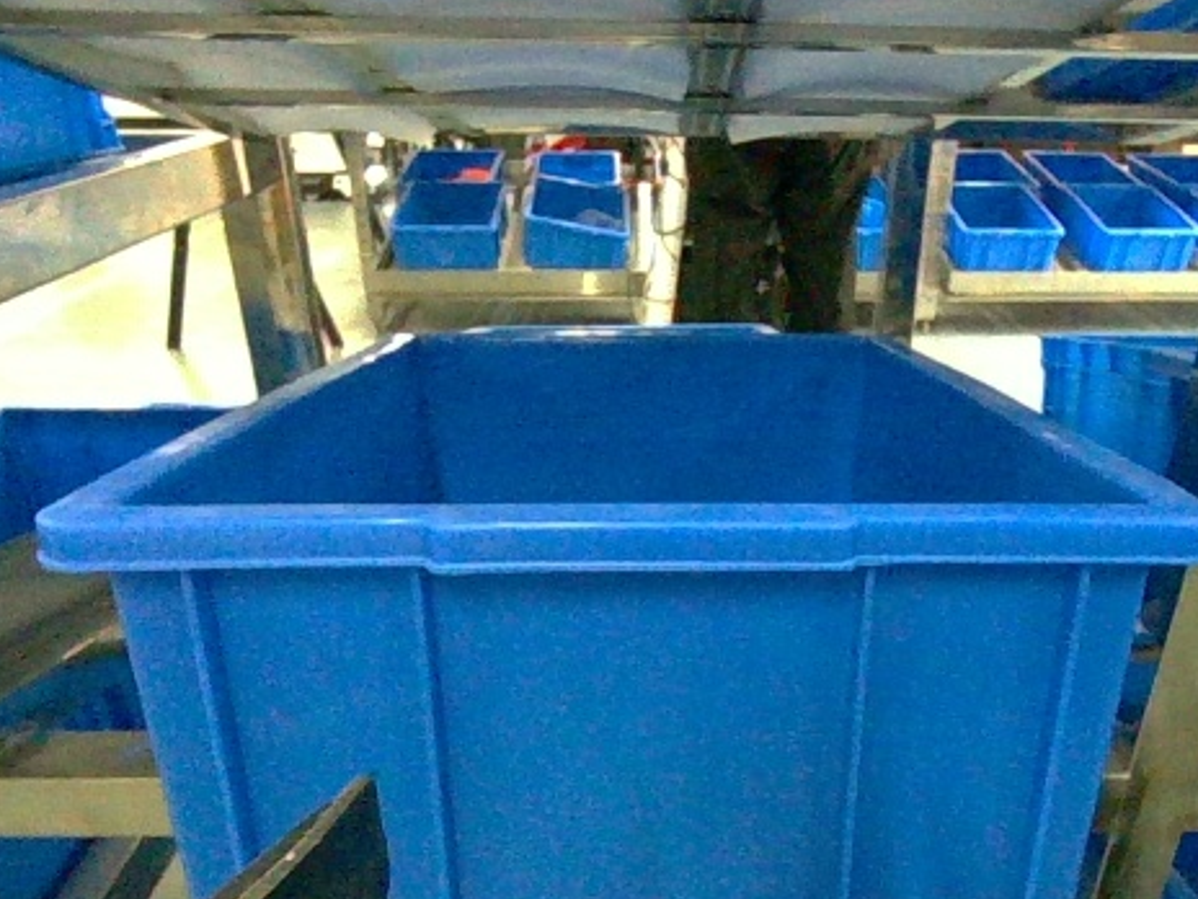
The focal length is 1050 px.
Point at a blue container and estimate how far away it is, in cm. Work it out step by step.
Pixel: (654, 608)
Edge pixels: (134, 657), (1133, 628)
Size in pixels = √((1133 − 134)² + (657 − 628)²) = 999 px
Real size ≈ 30.4 cm
Depth = focal length × real size ÷ size in pixels = 1050 × 30.4 ÷ 999 = 32.0 cm
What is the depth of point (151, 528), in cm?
28.8
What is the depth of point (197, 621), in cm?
29.7
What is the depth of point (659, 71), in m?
0.674
